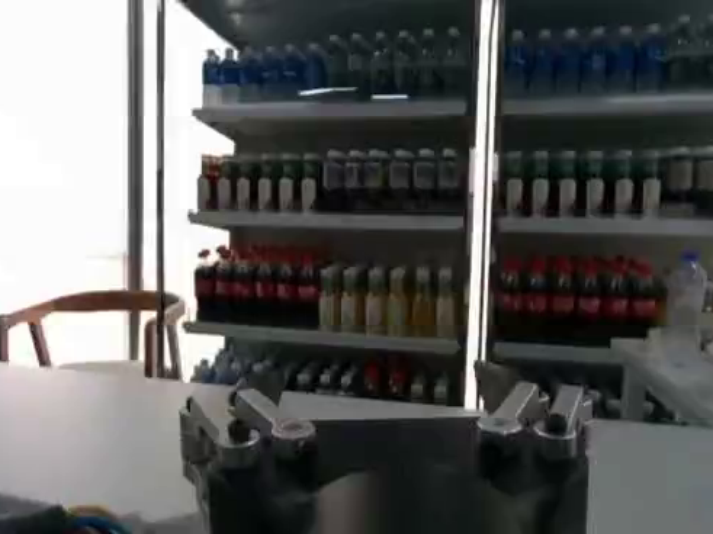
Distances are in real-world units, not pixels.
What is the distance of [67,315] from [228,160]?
1431 mm

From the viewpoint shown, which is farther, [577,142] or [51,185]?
[51,185]

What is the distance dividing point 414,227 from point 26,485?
3.742 ft

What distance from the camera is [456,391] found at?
4.738 feet

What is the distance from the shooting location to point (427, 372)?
1.549m

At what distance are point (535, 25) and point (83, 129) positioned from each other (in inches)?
81.79

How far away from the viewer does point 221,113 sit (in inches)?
61.84

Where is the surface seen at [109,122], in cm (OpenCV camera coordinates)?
(-118.3, -69.2, 234.0)

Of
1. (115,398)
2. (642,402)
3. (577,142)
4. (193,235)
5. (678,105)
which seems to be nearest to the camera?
(115,398)

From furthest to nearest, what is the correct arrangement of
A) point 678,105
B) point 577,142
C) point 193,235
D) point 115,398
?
point 193,235 > point 577,142 > point 678,105 > point 115,398

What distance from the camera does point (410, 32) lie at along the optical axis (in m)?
1.483

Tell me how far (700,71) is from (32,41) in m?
2.806

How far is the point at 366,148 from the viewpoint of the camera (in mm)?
1734

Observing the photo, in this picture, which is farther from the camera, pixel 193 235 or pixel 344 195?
pixel 193 235

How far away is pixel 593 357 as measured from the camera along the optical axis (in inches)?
50.58

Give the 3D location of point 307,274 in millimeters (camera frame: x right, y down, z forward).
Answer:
(-152, 25, 1503)

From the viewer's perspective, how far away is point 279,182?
1539 mm

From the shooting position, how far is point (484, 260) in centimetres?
124.5

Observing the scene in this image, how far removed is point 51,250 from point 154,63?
1070 mm

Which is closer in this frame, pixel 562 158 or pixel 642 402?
pixel 642 402

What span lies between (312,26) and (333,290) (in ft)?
3.160

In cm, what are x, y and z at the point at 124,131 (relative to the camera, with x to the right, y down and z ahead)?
(-110.8, -64.7, 232.8)

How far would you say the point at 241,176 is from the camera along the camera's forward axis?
1565 mm
